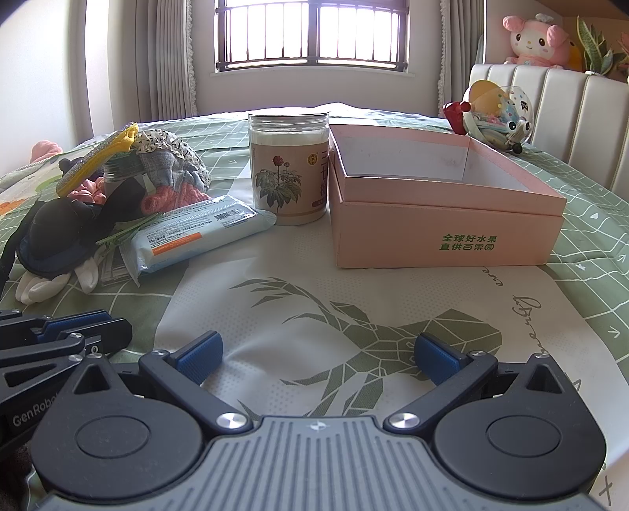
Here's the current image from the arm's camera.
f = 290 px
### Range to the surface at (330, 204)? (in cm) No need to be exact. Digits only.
26

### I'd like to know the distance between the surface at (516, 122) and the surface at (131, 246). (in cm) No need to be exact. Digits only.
89

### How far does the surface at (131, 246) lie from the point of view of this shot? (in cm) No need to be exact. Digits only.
21

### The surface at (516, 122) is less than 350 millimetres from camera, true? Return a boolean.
False

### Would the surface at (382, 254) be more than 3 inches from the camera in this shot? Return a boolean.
True

